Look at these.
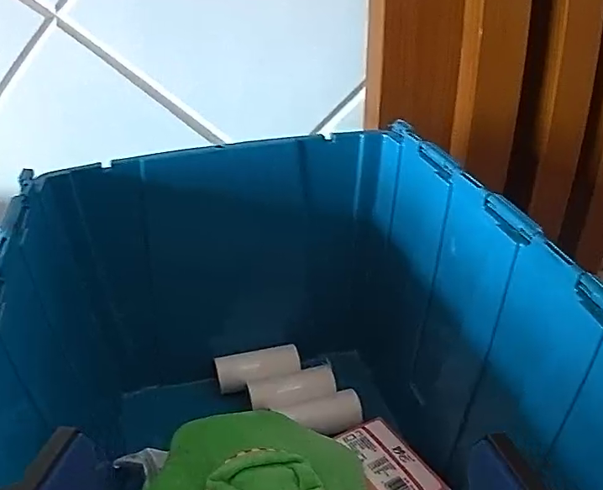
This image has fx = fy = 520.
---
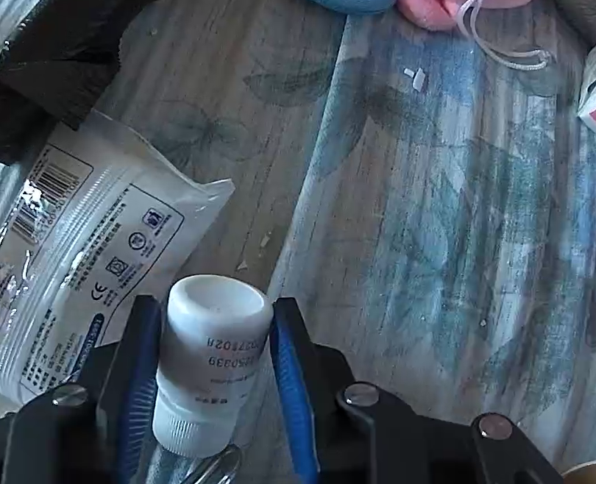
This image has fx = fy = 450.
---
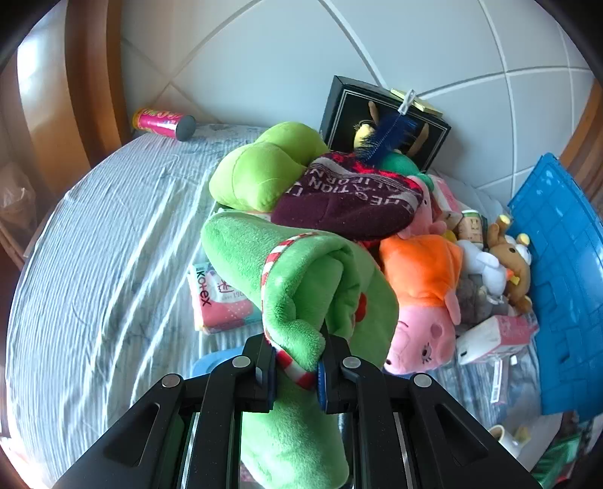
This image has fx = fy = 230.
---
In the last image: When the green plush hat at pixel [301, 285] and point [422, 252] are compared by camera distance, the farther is point [422, 252].
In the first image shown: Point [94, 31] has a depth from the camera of 61.4 cm.
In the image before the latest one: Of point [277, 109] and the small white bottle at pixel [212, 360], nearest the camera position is the small white bottle at pixel [212, 360].
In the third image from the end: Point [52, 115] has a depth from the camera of 65.6 cm.
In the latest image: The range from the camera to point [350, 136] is 46.4 cm.
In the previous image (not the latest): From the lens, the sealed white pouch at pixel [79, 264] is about 12.6 cm away.
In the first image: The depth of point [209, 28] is 64.7 cm.
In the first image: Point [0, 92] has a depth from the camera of 61.9 cm.
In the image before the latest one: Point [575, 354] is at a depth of 16.5 cm.
